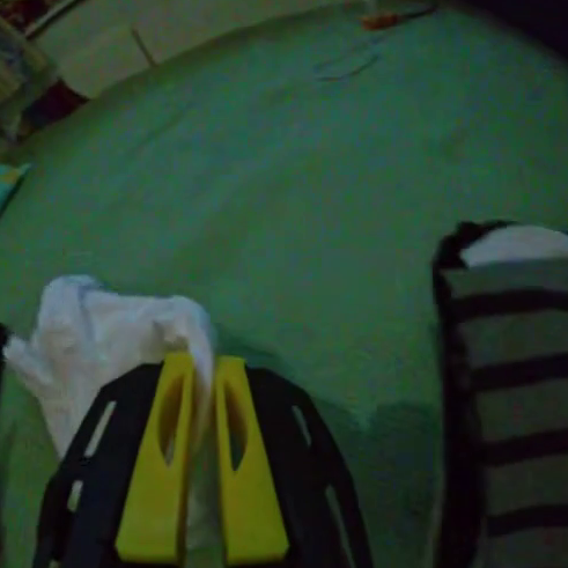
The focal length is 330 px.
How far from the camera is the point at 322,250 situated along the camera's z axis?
1.293ft

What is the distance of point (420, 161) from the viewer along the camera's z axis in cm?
44.2

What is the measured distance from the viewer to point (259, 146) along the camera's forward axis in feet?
1.878

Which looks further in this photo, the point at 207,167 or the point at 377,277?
the point at 207,167

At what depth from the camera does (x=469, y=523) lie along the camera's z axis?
19.9 centimetres

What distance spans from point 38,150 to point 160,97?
75.8 cm

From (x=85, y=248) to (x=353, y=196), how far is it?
49.3 cm

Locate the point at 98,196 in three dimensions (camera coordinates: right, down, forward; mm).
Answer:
(-412, -226, 677)

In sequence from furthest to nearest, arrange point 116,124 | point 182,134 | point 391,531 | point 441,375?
point 116,124 → point 182,134 → point 441,375 → point 391,531

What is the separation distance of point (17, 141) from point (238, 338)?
203.3cm

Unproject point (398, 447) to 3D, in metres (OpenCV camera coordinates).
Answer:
(0.107, 0.135, 0.257)

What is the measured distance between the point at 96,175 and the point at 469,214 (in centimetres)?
81.9

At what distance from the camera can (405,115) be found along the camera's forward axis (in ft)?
1.708

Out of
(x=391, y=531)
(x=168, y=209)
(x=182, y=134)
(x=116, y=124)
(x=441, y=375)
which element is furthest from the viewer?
(x=116, y=124)

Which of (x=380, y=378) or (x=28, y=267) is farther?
(x=28, y=267)

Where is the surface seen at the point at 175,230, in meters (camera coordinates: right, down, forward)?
(-0.166, -0.088, 0.496)

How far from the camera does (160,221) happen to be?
52.6 cm

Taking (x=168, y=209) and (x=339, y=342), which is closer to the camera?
(x=339, y=342)

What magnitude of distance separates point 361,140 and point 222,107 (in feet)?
1.298

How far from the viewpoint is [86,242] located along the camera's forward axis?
58.0 cm

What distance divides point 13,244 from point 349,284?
3.108 ft

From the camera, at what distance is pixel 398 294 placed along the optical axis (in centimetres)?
34.1

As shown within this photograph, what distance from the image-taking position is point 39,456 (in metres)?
0.342
